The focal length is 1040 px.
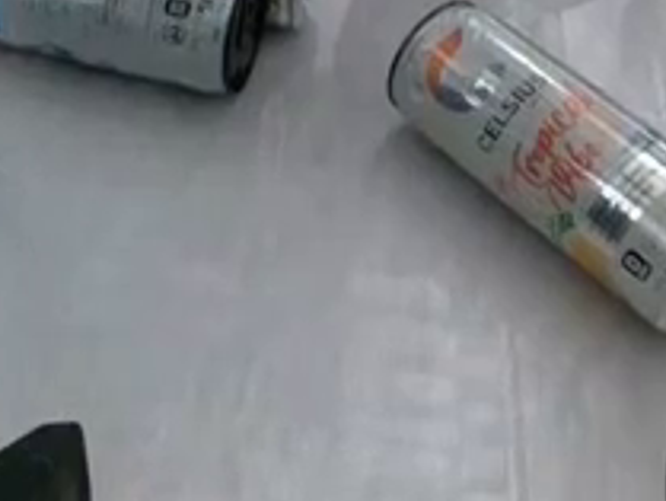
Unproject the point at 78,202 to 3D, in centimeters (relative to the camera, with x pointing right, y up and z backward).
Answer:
(-10.5, 1.9, -42.0)

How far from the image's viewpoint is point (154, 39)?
1.430 ft

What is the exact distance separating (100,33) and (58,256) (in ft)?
0.339

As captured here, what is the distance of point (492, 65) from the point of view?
16.28 inches

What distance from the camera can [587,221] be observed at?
1.255 feet

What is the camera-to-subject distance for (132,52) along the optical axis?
0.443 meters

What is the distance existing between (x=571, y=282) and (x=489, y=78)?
8.6cm

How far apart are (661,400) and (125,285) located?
0.203 metres

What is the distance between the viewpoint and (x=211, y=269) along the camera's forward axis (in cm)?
40.2

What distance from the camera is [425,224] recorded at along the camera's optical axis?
427 mm

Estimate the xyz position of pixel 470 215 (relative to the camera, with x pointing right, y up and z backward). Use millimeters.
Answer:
(56, 14, -432)

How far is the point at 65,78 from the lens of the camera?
47.2 centimetres

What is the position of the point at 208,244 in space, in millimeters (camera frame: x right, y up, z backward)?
(-50, 2, -411)

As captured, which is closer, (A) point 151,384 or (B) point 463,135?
(A) point 151,384

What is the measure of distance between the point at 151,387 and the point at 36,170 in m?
0.123

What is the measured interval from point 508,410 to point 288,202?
0.416 feet

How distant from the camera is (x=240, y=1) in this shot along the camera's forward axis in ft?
1.439

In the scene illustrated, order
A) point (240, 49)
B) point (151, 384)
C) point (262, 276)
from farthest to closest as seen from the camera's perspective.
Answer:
1. point (240, 49)
2. point (262, 276)
3. point (151, 384)

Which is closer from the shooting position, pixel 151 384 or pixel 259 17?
pixel 151 384

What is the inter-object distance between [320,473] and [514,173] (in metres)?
0.139

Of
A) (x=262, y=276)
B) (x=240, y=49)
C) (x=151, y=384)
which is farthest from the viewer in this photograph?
(x=240, y=49)

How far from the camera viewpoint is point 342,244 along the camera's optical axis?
41.6 centimetres
